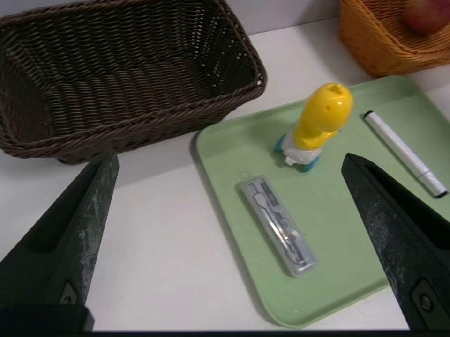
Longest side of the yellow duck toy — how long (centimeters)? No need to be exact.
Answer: Approx. 12 centimetres.
